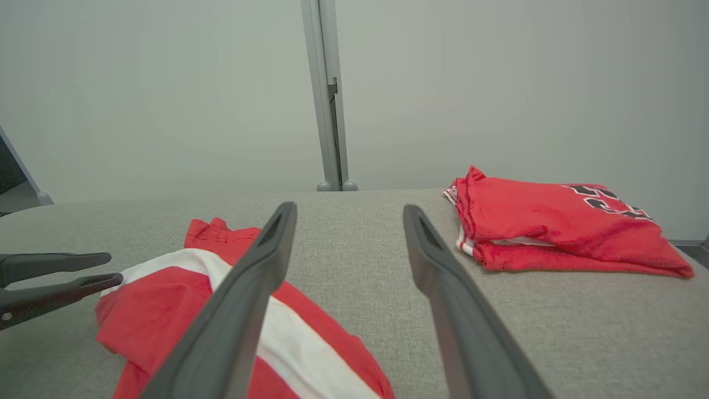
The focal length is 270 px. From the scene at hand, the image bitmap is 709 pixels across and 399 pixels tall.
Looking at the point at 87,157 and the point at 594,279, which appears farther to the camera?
the point at 87,157

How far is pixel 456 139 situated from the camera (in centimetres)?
63.7

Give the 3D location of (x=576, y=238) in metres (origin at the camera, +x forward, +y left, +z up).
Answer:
(0.243, -0.206, -0.038)

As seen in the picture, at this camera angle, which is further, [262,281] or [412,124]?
[412,124]

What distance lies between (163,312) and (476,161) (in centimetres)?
66.8

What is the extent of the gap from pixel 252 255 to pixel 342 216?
0.271m

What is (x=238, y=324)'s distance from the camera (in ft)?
0.202

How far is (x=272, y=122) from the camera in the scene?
2.162ft

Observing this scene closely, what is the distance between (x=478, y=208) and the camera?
0.284m

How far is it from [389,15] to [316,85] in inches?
8.11

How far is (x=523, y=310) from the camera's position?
0.691ft

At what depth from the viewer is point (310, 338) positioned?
0.430ft

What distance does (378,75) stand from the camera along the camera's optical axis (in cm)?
58.7

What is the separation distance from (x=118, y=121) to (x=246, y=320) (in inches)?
35.24

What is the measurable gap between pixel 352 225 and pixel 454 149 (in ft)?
1.418

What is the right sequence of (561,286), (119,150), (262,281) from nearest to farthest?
1. (262,281)
2. (561,286)
3. (119,150)

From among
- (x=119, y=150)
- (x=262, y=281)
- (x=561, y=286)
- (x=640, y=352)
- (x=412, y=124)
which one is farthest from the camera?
(x=119, y=150)

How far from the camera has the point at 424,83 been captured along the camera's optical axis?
1.922ft

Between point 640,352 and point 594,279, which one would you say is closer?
point 640,352

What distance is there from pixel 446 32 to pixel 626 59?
371mm

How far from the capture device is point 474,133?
0.626 metres

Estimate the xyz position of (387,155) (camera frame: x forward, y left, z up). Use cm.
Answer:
(67.5, -8.7, 10.2)

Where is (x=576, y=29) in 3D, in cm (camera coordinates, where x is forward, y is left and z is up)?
(50.6, -43.8, 32.8)
